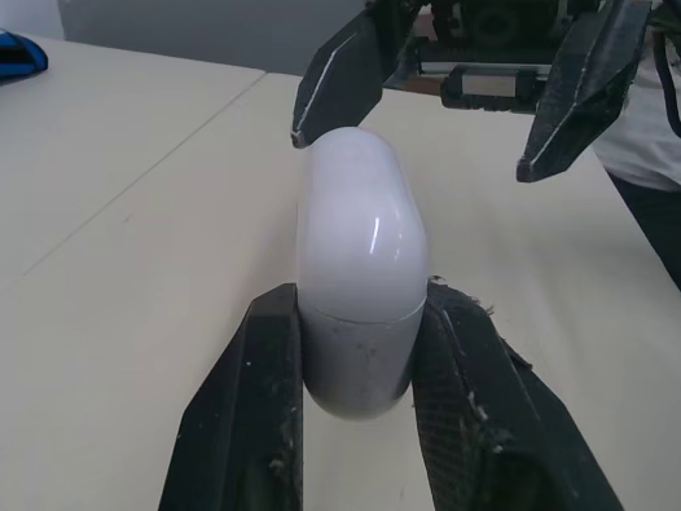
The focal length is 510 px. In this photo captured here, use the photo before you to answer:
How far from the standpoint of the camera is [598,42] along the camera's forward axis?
0.424 ft

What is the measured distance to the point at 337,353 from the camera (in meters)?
0.078

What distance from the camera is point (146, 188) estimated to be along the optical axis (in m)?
0.363

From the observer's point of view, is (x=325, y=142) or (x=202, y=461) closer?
(x=202, y=461)

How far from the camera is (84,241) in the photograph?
11.88 inches

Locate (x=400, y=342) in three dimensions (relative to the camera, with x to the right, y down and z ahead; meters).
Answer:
(0.009, 0.013, 0.077)

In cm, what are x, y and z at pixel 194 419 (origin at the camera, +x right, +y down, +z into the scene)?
(-1.8, 2.1, 6.3)

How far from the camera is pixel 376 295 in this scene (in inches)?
2.88

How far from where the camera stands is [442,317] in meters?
0.076

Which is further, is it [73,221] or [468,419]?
[73,221]

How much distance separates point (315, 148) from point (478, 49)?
0.096m

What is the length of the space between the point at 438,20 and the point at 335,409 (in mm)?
136

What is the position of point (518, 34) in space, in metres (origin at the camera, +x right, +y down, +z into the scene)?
(0.055, -0.069, 0.159)

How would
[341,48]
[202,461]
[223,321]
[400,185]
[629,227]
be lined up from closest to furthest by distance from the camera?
[202,461] → [400,185] → [341,48] → [223,321] → [629,227]

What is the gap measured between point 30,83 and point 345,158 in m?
0.575

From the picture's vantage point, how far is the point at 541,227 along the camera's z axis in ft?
1.257

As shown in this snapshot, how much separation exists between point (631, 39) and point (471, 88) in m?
0.049

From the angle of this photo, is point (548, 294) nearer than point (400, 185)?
No

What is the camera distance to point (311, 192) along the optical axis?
0.288 feet

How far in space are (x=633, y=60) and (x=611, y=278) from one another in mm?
246

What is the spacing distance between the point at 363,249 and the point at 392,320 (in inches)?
0.44

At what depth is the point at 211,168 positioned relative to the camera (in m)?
0.401

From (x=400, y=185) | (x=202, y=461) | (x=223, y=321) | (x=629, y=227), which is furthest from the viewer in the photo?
(x=629, y=227)
